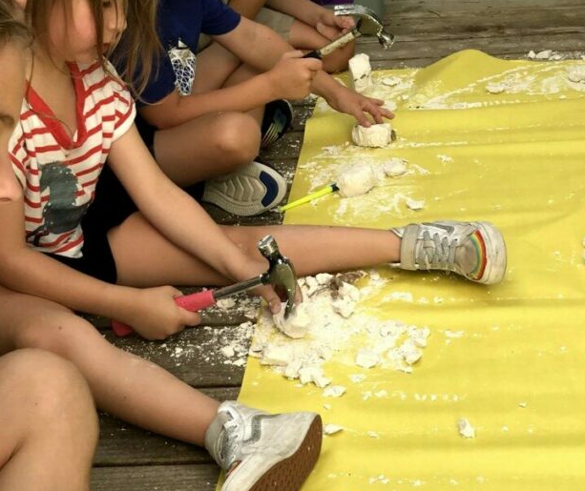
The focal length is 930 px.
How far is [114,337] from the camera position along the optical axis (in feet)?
6.07

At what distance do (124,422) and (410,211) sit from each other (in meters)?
0.85

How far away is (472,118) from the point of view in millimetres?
2477

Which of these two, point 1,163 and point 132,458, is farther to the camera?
point 132,458

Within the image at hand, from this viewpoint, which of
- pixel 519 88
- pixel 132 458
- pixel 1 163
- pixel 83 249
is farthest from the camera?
pixel 519 88

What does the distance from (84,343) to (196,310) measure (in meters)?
0.26

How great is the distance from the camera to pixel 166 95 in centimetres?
205

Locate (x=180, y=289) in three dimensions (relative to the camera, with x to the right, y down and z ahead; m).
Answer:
(-0.23, 0.09, 1.95)

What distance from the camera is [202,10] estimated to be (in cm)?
219

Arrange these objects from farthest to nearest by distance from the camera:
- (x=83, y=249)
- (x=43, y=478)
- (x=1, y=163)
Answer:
1. (x=83, y=249)
2. (x=43, y=478)
3. (x=1, y=163)

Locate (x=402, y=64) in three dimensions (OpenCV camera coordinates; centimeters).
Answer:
(34, -57, 290)

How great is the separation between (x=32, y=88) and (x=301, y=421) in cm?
73

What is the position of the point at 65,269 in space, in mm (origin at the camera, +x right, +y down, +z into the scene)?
(-411, 44, 1705)

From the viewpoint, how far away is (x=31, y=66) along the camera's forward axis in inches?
60.4

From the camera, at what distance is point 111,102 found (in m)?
1.75

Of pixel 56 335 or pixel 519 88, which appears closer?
pixel 56 335

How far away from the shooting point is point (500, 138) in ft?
7.73

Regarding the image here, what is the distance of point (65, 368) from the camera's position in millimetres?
1305

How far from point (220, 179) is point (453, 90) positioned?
828 mm

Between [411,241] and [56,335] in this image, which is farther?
[411,241]

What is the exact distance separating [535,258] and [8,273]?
104 centimetres

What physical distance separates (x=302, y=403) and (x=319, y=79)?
3.37 ft

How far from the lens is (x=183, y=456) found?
5.07 ft
